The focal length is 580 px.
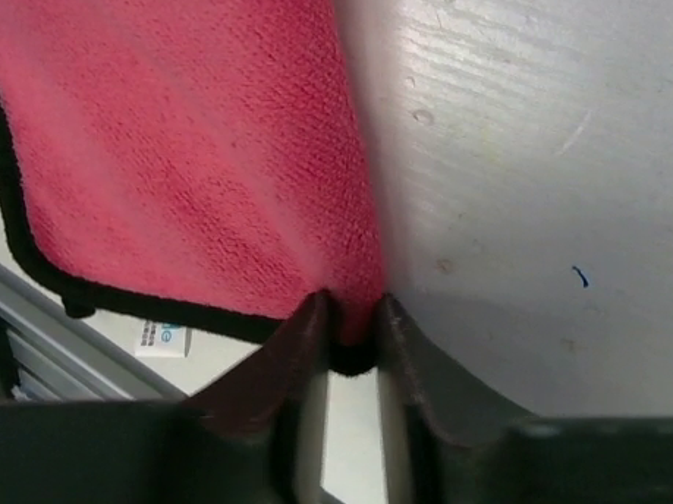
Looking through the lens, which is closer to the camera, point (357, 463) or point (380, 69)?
point (380, 69)

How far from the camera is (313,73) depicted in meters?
0.118

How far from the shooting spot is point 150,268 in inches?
6.92

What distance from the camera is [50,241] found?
0.635 ft

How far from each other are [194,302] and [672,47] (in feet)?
0.446

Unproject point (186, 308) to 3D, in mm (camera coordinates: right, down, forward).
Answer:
(-45, 17, 175)

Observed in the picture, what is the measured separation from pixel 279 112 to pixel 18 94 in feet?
0.329

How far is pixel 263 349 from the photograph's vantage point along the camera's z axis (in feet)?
0.343

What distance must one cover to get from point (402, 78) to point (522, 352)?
6.9cm

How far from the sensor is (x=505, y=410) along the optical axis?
0.078m

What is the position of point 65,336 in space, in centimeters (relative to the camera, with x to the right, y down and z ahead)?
(-13.1, 4.1, 28.3)

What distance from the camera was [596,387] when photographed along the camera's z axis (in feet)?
0.416

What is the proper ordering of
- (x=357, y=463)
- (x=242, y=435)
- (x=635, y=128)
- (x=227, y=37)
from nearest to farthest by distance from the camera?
(x=242, y=435) < (x=635, y=128) < (x=227, y=37) < (x=357, y=463)

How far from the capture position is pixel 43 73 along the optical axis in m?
0.164

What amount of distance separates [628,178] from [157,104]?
10.9cm

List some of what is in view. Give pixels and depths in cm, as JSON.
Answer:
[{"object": "red towel", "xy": [169, 97], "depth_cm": 14.1}]

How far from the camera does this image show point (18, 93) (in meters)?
0.175

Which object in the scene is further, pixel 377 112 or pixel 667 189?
pixel 377 112
